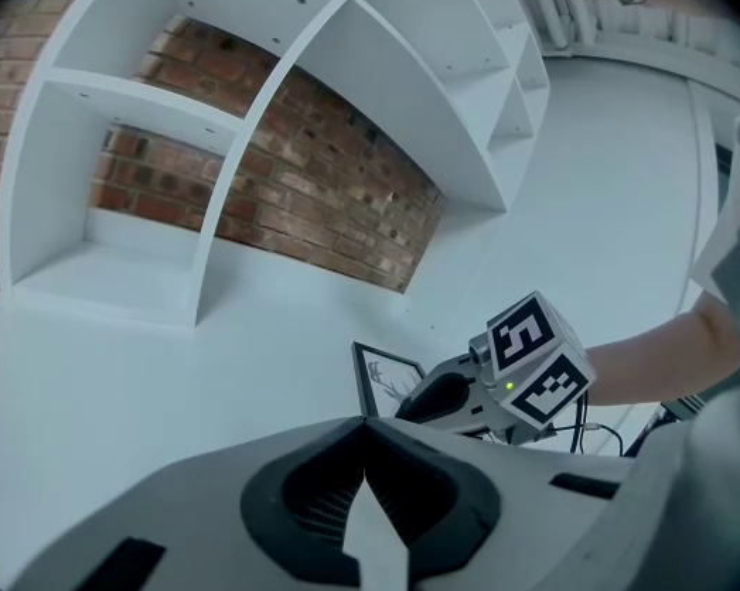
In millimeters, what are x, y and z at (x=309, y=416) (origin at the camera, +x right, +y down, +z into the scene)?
(-64, 127, 200)

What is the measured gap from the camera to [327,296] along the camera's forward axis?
0.615 meters

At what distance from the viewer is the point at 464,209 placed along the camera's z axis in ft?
2.422

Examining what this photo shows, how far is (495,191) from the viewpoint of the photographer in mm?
551

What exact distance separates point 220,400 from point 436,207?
97.0 cm

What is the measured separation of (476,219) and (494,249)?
0.131m

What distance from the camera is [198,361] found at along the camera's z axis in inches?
7.46

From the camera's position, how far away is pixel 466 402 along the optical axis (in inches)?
7.23

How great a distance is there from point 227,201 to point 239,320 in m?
0.325

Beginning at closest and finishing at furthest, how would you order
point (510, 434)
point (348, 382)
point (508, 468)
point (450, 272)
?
point (508, 468), point (510, 434), point (348, 382), point (450, 272)

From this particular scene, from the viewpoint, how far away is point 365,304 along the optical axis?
722 millimetres

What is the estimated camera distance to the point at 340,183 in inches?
23.25

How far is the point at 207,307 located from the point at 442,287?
0.701m

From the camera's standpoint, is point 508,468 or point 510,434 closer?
point 508,468

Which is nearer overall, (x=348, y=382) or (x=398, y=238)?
(x=348, y=382)

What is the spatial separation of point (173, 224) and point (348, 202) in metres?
0.476

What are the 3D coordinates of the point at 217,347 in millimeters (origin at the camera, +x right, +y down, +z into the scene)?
(-189, 62, 225)

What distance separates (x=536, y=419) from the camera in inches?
5.15

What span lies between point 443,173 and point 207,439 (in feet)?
2.571

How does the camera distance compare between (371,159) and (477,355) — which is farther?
(371,159)

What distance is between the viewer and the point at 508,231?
2.064ft

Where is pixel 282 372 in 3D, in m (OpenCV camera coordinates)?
(-0.110, 0.096, 0.245)

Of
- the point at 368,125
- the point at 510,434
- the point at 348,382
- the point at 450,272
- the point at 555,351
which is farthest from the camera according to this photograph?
the point at 450,272
